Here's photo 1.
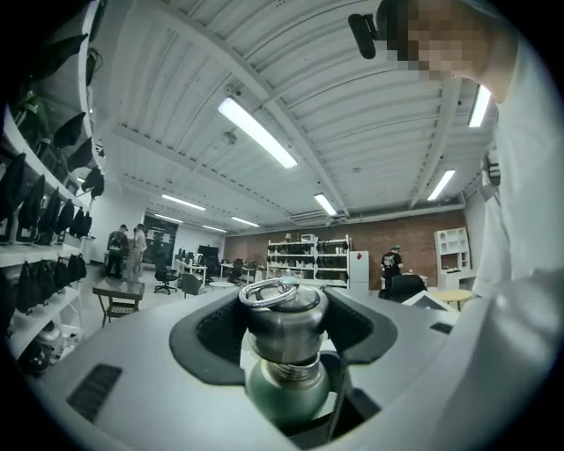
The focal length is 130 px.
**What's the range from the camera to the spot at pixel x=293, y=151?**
6.6 feet

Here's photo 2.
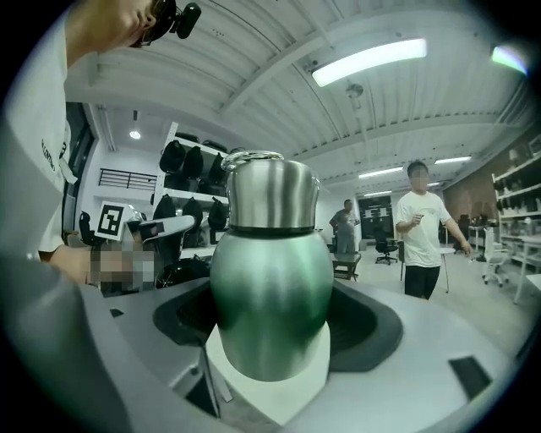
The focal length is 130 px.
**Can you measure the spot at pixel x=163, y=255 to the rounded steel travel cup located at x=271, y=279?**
1.0 feet

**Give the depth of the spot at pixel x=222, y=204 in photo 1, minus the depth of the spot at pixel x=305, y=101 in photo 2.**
8.6 feet

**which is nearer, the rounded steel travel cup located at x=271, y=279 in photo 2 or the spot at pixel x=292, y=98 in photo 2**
the rounded steel travel cup located at x=271, y=279 in photo 2

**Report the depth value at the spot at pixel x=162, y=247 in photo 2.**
0.7 feet

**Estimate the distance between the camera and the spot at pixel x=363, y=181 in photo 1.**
8.3 feet

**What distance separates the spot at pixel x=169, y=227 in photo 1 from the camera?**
14.1 feet

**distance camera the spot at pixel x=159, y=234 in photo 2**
0.7 feet

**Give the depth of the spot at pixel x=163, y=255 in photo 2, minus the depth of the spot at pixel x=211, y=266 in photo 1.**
-14.9 feet

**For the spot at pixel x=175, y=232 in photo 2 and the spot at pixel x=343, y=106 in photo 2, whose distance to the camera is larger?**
the spot at pixel x=343, y=106 in photo 2

